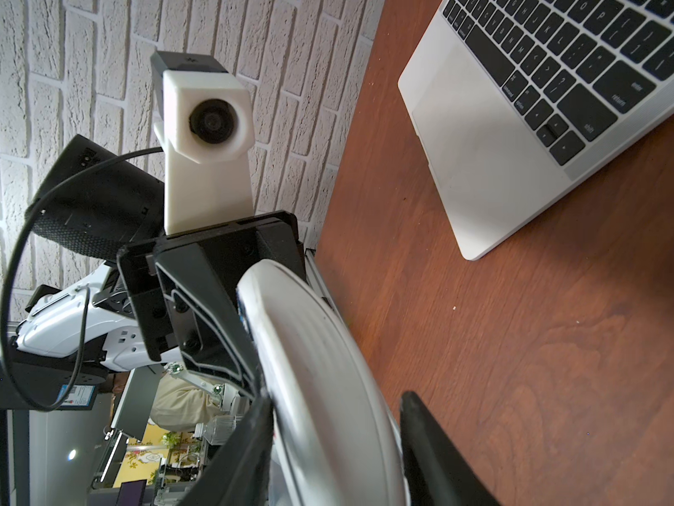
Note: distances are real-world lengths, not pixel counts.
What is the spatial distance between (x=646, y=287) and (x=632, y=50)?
0.130m

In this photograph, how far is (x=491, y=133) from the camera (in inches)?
10.00

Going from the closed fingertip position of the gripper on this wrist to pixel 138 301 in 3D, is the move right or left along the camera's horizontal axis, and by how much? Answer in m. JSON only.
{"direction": "left", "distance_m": 0.103}

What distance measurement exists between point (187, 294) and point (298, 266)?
5.0cm

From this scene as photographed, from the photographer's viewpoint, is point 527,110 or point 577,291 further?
point 527,110

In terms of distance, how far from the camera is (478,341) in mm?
236

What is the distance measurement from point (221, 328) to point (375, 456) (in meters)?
0.069

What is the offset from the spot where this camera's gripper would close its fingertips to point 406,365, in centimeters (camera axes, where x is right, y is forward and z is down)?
(7.6, 22.4, 6.9)

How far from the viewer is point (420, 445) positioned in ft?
0.239

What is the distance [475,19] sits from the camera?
0.296 m

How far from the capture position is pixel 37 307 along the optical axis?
1.039ft

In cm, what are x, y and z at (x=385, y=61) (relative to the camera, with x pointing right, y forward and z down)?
(8.8, 50.7, -32.3)

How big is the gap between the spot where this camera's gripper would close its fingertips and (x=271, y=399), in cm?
2.5

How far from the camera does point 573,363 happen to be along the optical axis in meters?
0.172

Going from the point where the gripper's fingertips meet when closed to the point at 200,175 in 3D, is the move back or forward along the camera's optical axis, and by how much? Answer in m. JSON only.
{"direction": "forward", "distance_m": 0.049}

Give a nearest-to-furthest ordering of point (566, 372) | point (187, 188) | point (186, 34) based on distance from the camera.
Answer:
point (187, 188)
point (566, 372)
point (186, 34)

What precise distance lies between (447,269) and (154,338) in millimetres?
247

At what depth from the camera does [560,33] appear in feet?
0.678

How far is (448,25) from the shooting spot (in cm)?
33.9

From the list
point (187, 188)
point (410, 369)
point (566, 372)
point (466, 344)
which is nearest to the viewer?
point (187, 188)

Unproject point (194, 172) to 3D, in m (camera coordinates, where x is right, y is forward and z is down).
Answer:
(-0.071, 0.142, -0.038)

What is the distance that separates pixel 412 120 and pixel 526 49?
0.531 ft

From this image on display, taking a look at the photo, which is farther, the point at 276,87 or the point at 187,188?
the point at 276,87

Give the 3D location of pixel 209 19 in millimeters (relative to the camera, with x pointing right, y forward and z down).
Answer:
(-242, 537, -415)

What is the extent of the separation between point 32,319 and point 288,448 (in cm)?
40.0

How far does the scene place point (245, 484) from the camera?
69 millimetres
